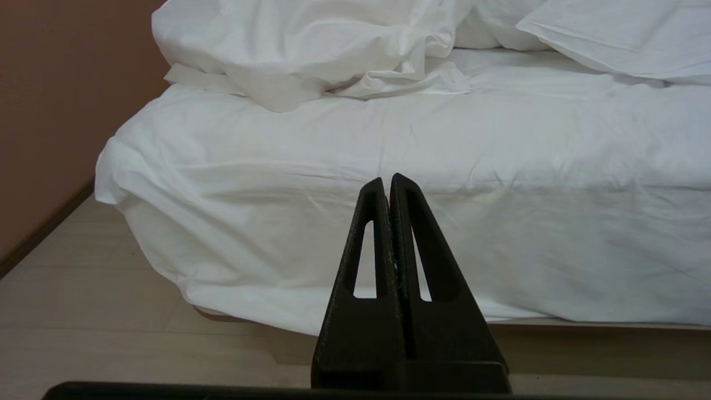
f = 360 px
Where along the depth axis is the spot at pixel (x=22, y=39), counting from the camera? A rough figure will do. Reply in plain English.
It's 112 centimetres away.
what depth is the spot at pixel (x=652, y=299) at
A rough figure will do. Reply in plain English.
It's about 47 centimetres away.
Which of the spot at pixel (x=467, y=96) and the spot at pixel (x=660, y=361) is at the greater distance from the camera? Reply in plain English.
The spot at pixel (x=660, y=361) is deeper.
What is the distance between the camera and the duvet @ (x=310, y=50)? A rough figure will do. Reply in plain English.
Its depth is about 48 centimetres.
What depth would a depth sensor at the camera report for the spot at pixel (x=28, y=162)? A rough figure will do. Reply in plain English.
Around 114 centimetres.
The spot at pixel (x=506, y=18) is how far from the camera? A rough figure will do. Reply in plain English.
Looks like 60 centimetres.
